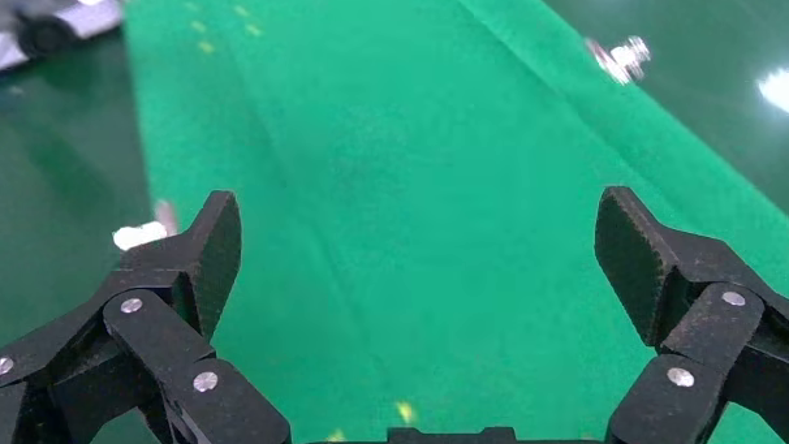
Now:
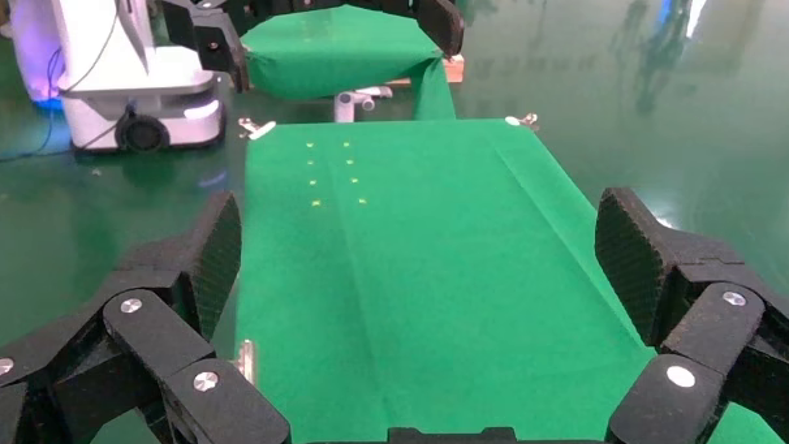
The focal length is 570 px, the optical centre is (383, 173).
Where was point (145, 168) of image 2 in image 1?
[65, 71]
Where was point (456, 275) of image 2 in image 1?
[362, 75]
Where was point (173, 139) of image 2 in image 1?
[80, 31]
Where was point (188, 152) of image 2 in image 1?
[101, 40]
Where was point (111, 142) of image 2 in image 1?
[17, 55]
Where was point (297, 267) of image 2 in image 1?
[202, 118]
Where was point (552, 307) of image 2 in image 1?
[464, 77]
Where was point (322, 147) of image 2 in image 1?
out of view
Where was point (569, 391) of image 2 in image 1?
[489, 152]
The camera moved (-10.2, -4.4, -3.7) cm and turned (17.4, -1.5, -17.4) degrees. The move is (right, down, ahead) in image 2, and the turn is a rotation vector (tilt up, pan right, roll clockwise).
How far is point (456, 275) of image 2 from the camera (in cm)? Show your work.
In image 1: (362, 75)
Lens distortion: small
With the camera's turn undone = (362, 75) rotated by (-17.4, 1.5, 17.4) degrees = (381, 247)
Disparity in x = 381 - 456 = -75 px
Pixels from centre = 381 - 383 = -2 px
Depth = (focal length * move right - pixels from centre * move ahead) / disparity = (570 * (-10.2) - (-2) * (-3.7)) / (-75) = (-5814 - 7.4) / (-75) = -5821.4 / (-75) = 77.6 cm
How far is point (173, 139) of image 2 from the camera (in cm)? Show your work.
In image 1: (80, 31)
Lens distortion: small
With the camera's turn undone = (80, 31) rotated by (-17.4, 1.5, 17.4) degrees = (140, 129)
Disparity in x = 140 - 173 = -33 px
Pixels from centre = 140 - 383 = -243 px
Depth = (focal length * move right - pixels from centre * move ahead) / disparity = (570 * (-10.2) - (-243) * (-3.7)) / (-33) = (-5814 - 899.1) / (-33) = -6713.1 / (-33) = 203.4 cm
